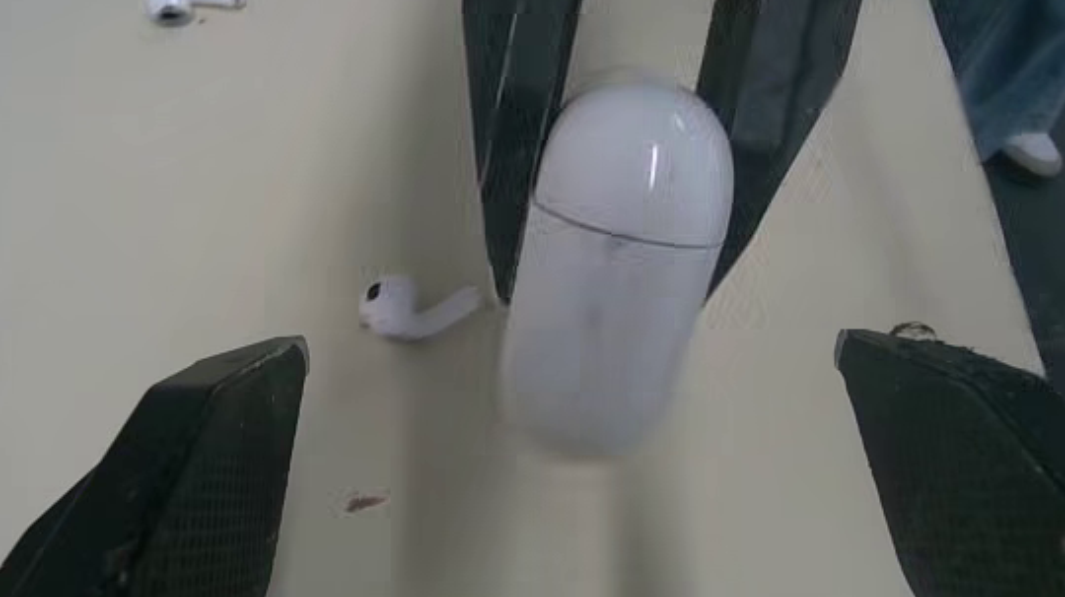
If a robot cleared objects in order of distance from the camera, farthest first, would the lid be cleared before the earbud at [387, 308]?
no
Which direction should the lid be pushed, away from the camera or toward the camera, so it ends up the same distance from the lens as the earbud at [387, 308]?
away from the camera
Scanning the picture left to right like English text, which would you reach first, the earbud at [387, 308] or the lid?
the earbud
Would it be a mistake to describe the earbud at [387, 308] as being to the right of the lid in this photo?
yes
